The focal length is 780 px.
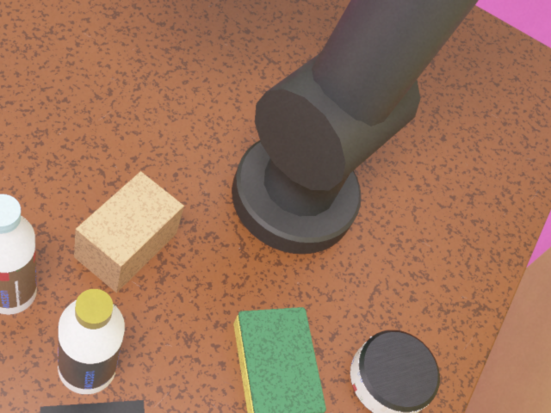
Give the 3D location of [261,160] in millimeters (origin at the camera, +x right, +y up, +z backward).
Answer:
(-16, 51, -867)

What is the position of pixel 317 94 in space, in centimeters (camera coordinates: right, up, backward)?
(3.7, 9.9, -68.6)

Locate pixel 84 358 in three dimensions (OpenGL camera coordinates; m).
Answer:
(-0.159, -0.127, -0.642)

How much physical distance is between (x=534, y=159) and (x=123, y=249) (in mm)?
560

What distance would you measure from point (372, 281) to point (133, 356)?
276 mm

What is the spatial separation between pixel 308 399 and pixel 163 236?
21.7 centimetres

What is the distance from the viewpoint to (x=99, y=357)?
0.64m

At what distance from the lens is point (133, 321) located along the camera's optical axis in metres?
0.77

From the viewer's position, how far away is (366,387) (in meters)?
0.76

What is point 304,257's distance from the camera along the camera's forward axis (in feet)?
2.81

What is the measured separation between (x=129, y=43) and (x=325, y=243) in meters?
0.35

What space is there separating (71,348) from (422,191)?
18.95 inches

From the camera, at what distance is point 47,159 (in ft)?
2.76

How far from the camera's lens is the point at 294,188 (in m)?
0.80

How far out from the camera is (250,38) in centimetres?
100.6

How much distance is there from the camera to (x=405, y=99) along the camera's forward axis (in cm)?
73.7

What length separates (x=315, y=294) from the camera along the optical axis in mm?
837

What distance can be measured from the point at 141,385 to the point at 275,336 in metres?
0.14
